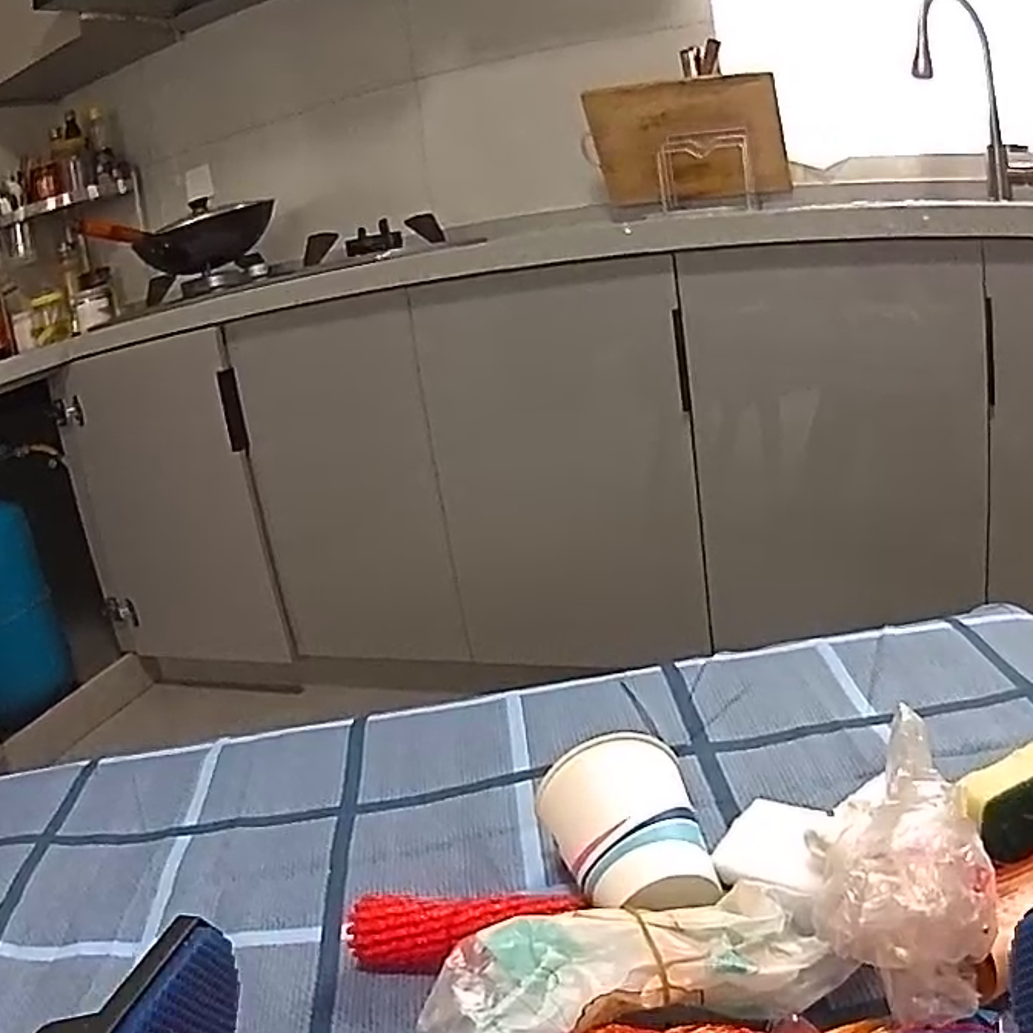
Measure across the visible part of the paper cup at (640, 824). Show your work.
Physical span: about 6.0 cm
Edges: (559, 853), (689, 807)
Span in the image = sqrt((689 - 559)^2 + (853 - 807)^2) = 138 px
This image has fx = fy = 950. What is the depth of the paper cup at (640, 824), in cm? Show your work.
Depth = focal length * physical span / span in the image = 950 * 6.0 / 138 = 41.3 cm
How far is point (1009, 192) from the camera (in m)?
1.397
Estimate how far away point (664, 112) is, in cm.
151.6
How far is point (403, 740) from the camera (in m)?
0.593
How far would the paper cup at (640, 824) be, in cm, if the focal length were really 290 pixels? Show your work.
Depth = focal length * physical span / span in the image = 290 * 6.0 / 138 = 12.6 cm
